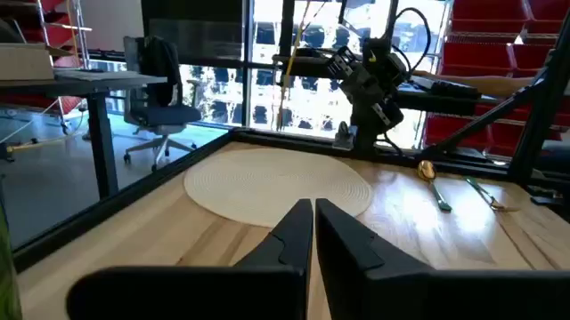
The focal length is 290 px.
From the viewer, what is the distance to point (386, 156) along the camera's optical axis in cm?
69.6

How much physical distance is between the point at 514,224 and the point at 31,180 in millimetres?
2837

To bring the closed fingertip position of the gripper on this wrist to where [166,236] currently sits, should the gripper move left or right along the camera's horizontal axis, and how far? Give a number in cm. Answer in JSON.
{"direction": "left", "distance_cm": 16.5}

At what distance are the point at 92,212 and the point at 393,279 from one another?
0.44 metres

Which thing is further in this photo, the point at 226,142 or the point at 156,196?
the point at 226,142

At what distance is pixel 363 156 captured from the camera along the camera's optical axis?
715 mm

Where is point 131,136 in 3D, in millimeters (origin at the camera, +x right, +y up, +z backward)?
(-1674, 302, -3074)

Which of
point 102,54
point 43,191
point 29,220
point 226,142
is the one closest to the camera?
point 226,142

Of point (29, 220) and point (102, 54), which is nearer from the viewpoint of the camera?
point (29, 220)

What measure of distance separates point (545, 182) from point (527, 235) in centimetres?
29.1

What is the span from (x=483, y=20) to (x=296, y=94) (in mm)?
1458

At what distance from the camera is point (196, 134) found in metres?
2.89

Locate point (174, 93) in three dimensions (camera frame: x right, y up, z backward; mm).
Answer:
(-886, 553, -2243)

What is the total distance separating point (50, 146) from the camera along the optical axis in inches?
109.26

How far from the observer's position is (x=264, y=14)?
255.1cm

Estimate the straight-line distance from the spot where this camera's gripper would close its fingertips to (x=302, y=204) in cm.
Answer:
1.4

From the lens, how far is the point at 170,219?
0.40 meters

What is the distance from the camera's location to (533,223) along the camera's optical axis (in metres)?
0.45

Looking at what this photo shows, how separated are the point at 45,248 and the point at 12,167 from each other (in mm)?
2800

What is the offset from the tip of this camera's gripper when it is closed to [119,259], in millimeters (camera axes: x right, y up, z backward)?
(-200, -88, -213)

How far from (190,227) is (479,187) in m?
0.57

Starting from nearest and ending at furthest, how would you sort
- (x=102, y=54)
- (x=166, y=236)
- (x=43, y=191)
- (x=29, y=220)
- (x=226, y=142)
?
(x=166, y=236) → (x=226, y=142) → (x=29, y=220) → (x=43, y=191) → (x=102, y=54)

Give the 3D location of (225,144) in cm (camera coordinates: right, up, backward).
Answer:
(-16.2, 5.3, -75.5)

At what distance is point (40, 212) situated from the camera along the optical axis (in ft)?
5.79

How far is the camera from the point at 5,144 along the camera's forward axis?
257.6 cm

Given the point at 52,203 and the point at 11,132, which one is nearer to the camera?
the point at 52,203

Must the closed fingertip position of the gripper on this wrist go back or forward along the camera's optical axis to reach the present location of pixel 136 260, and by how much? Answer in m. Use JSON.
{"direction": "forward", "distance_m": 0.213}
